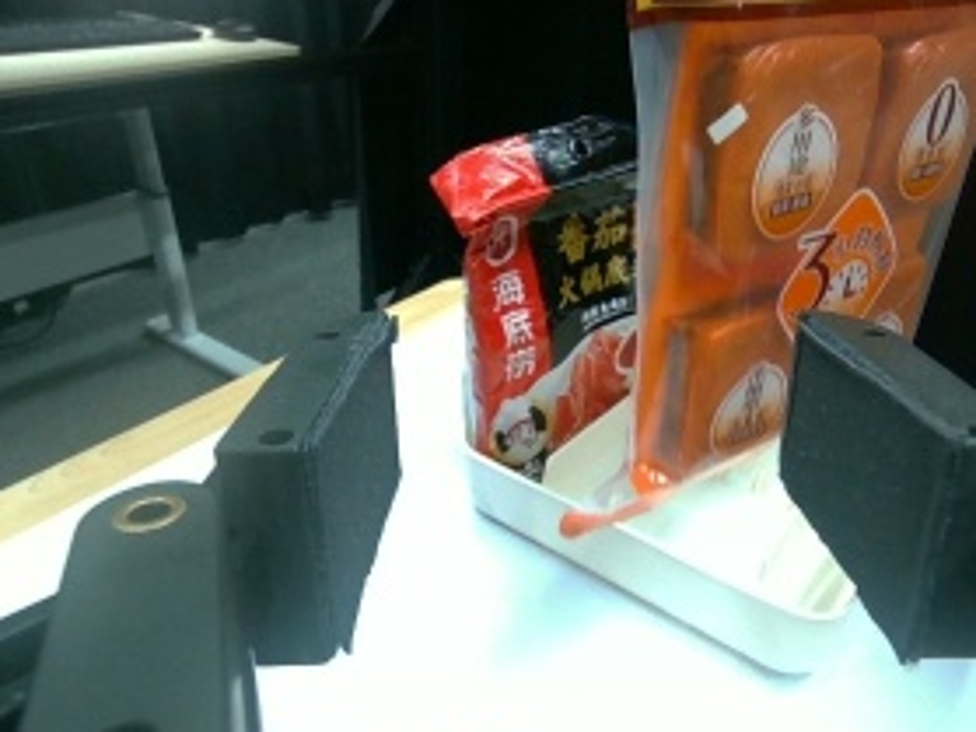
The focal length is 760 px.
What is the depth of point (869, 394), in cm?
9.0
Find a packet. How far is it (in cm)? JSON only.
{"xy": [533, 190], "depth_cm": 35.6}
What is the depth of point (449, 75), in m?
1.498
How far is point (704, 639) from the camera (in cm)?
37.9
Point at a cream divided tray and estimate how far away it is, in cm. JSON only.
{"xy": [760, 562], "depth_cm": 42.2}
